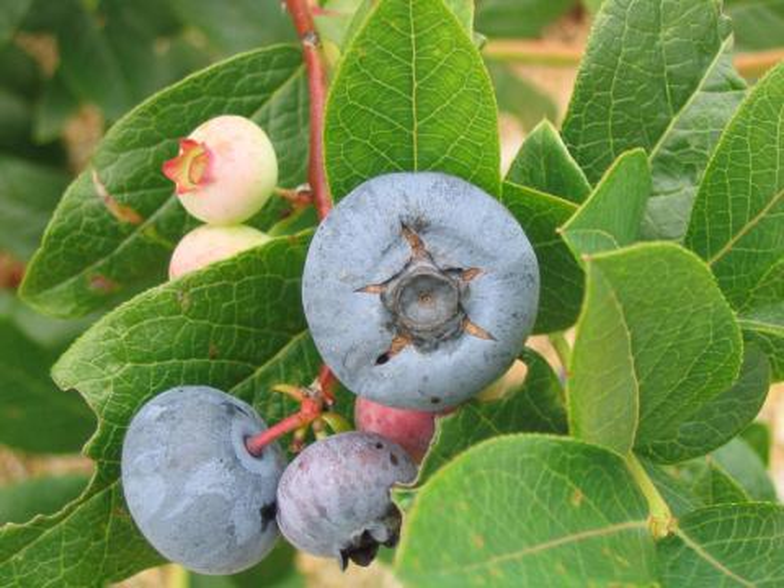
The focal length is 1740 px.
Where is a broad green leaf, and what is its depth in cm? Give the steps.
Location: (136, 190)
Edges: (28, 301), (296, 49)
Apparent size = sqrt((296 - 28)**2 + (301 - 49)**2) = 368 px
Actual size ~ 3.4 cm
Depth = focal length * actual size / apparent size = 1740 * 3.4 / 368 = 16.1 cm
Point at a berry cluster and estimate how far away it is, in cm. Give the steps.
Location: (371, 329)
Edges: (188, 567), (456, 178)
Apparent size = sqrt((456 - 188)**2 + (567 - 178)**2) = 472 px
Actual size ~ 3.3 cm
Depth = focal length * actual size / apparent size = 1740 * 3.3 / 472 = 12.2 cm
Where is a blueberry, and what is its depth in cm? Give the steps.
Location: (420, 289)
Edges: (399, 407), (440, 173)
Apparent size = sqrt((440 - 399)**2 + (407 - 173)**2) = 238 px
Actual size ~ 1.6 cm
Depth = focal length * actual size / apparent size = 1740 * 1.6 / 238 = 11.7 cm
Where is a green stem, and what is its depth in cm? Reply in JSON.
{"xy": [654, 500], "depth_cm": 12.4}
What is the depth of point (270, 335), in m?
0.137
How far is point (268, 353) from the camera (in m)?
0.138
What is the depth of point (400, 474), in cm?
12.4
